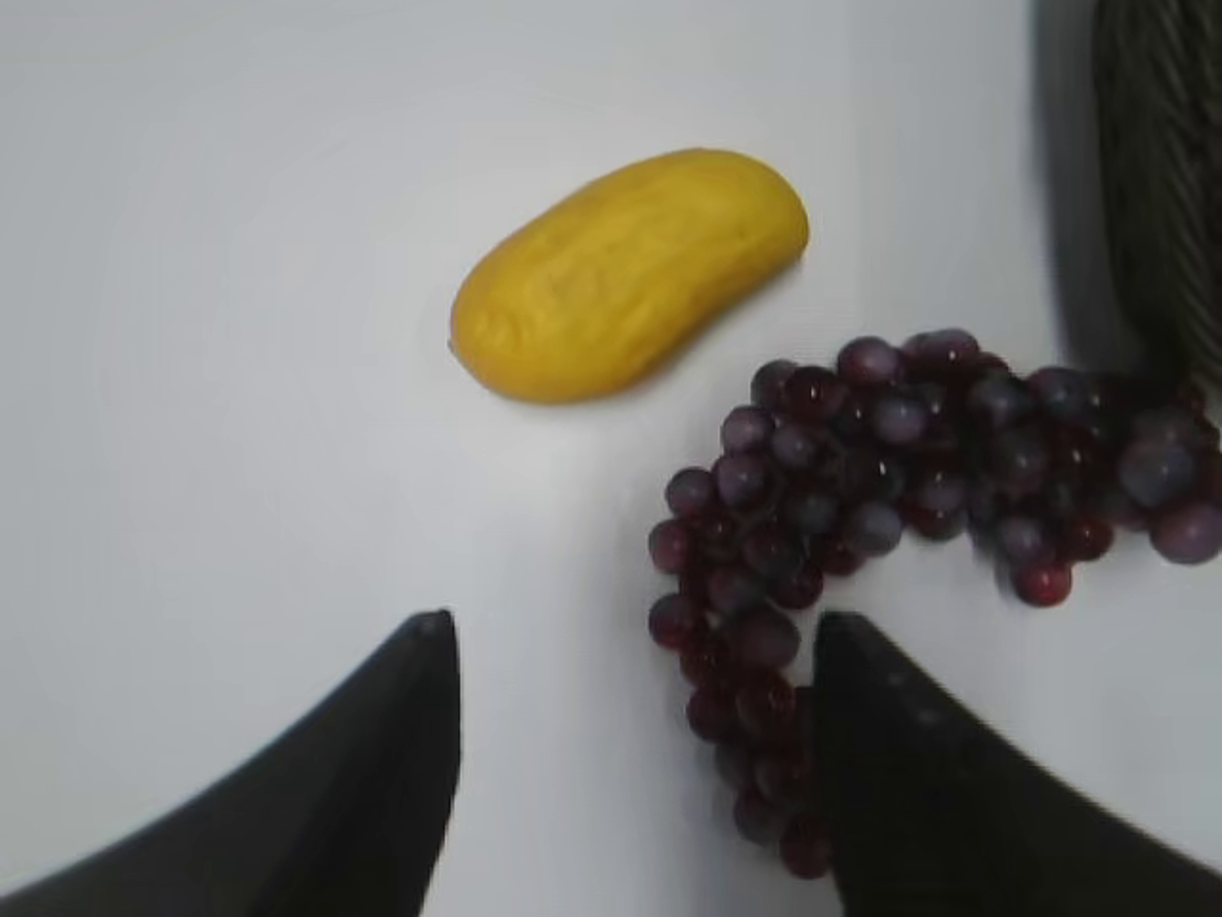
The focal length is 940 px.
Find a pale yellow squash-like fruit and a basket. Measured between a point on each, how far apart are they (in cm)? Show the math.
Pale yellow squash-like fruit: pixel (629, 274), depth ~ 28.8 cm
Basket: pixel (1158, 174), depth ~ 26.8 cm
Difference across the image ~ 15.1 cm
Depth difference = 28.8 - 26.8 = 2.0 cm
Straight-line distance = sqrt(difference across the image**2 + depth difference**2) = sqrt(15.1**2 + 2.0**2) = 15.2 cm
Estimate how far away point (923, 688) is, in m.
0.097
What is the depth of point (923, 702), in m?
0.094
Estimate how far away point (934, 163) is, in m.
0.342
